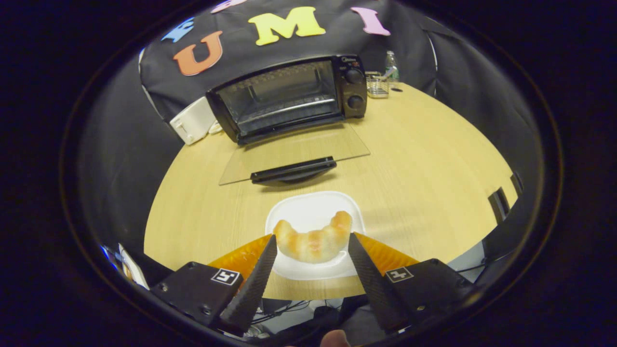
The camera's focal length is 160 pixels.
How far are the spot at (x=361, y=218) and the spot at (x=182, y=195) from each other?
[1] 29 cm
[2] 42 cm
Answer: 2
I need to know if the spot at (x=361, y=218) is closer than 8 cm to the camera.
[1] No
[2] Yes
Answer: 1
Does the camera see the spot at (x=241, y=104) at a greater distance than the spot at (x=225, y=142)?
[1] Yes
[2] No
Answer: 2
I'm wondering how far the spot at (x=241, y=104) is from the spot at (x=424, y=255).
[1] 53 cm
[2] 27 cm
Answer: 1
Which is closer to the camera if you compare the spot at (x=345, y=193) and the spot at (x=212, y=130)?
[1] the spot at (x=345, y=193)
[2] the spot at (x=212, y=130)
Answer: 1
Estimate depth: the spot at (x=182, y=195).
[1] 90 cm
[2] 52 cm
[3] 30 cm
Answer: 3
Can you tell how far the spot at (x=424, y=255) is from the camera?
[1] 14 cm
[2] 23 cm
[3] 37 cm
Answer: 1
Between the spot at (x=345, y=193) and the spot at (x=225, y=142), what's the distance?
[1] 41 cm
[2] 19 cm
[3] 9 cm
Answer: 1
